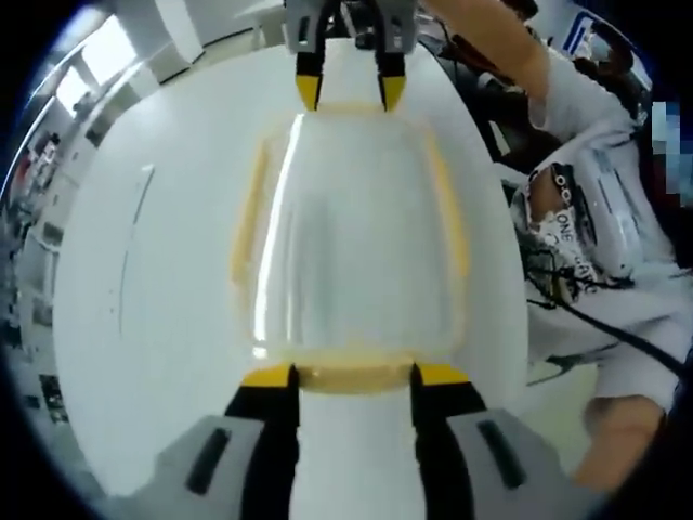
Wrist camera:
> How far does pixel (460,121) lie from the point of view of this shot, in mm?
Around 288 mm.
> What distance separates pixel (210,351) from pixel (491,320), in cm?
It comes to 30.4 cm.
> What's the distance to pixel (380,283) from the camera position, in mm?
Somewhere near 196 mm.
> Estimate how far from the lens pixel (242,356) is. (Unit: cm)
The camera is 19.6 cm from pixel (242,356).
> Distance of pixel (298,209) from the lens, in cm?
About 21.1 cm.
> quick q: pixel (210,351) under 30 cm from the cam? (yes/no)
Yes
